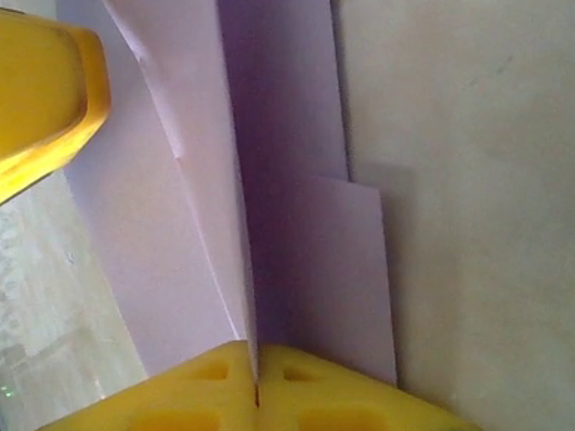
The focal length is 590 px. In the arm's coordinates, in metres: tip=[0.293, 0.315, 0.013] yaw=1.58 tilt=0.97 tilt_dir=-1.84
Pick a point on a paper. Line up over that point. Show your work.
Paper: at (156, 180)
Spot straight below the gripper: (290, 360)
Offset right in the picture ≈ -0.042 m
Offset up in the picture ≈ 0.022 m
Picture right, in the arm's axes = (cos(yaw), sin(yaw)) = (cos(1.58), sin(1.58)) = (-0.009, 1.000)
Picture up, in the arm's axes = (-sin(yaw), cos(yaw)) = (-1.000, -0.009)
Move = offset right · picture right + offset up · picture up = -0.042 · (-0.009, 1.000) + 0.022 · (-1.000, -0.009) = (-0.022, -0.042) m
Goal = tip + move = (0.293, 0.315) + (-0.022, -0.042) = (0.271, 0.273) m
Distance to move = √((-0.022)² + (-0.042)²) = 0.047 m
Lined up before the move (within 0.02 m)? 0.047 ≥ 0.02, so no
